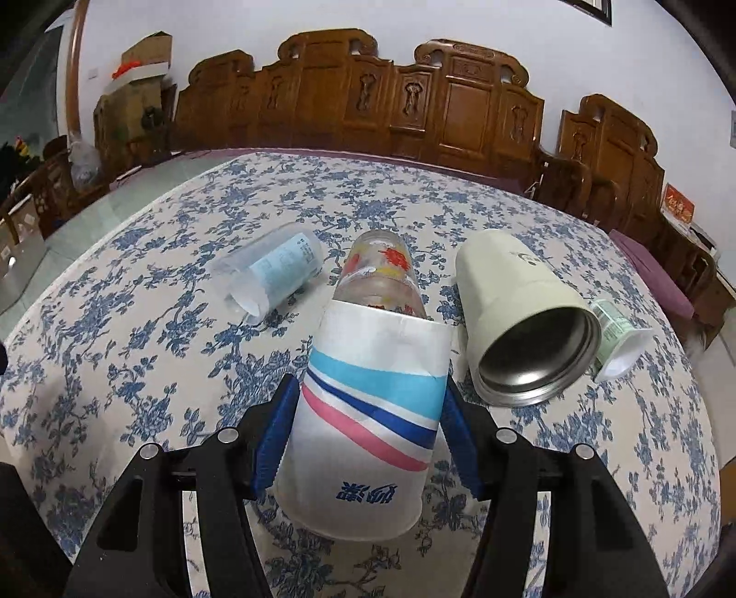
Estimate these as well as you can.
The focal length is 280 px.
Could you estimate how far the frosted plastic cup at pixel (272, 272) is from the camera?
19.6 cm

Is distance camera to the cream steel-lined tumbler at pixel (520, 313) smaller than 9 cm? Yes or no?
No

Next, the distance between the frosted plastic cup at pixel (272, 272) and the cream steel-lined tumbler at pixel (520, 313).
16.4 cm

How far does the camera sit from the white paper cup at pixel (368, 414)?
8.4 cm

The flowered tablecloth at pixel (138, 331) is less than 15 cm from camera, true? Yes or no?
No

